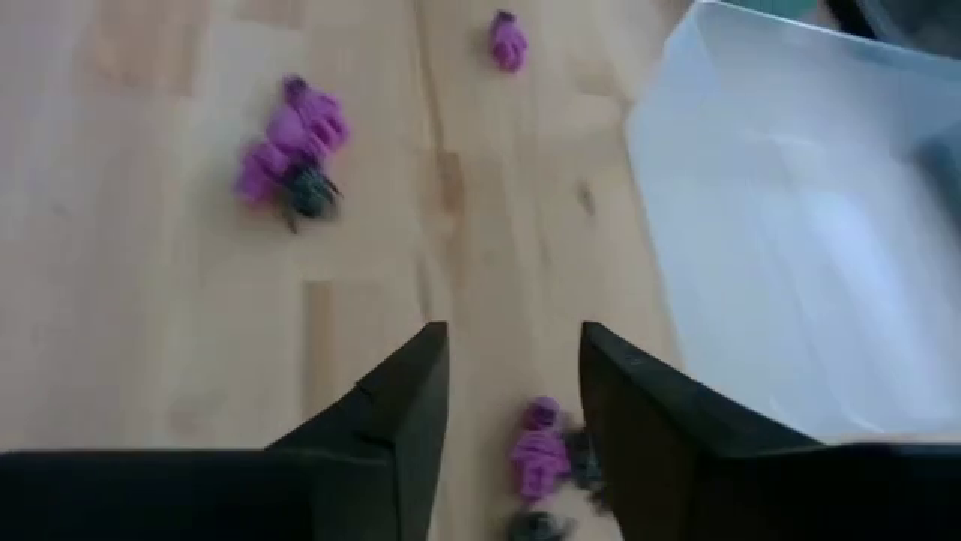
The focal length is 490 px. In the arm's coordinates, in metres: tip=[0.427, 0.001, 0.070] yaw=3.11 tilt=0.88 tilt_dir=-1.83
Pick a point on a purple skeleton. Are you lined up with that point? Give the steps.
Purple skeleton: at (538, 453)
Going straight down, the gripper lands at: (449, 419)
Error right in the image ~ 0.030 m
Error up in the image ~ -0.011 m
Image right, in the arm's axes = (cos(yaw), sin(yaw)) = (cos(3.11), sin(3.11)) = (-1.000, 0.032)
Image up, in the arm's axes = (-sin(yaw), cos(yaw)) = (-0.032, -1.000)
Move = error right * image right + error up * image up = 0.030 * (-1.000, 0.032) + (-0.011) * (-0.032, -1.000) = (-0.030, 0.012) m
Target = tip + move = (0.427, 0.001) + (-0.030, 0.012) = (0.397, 0.013) m
Length of the move = sqrt((-0.030)**2 + 0.012**2) = 0.032 m
Lined up (within 0.02 m)? 0.032 >= 0.02, so no
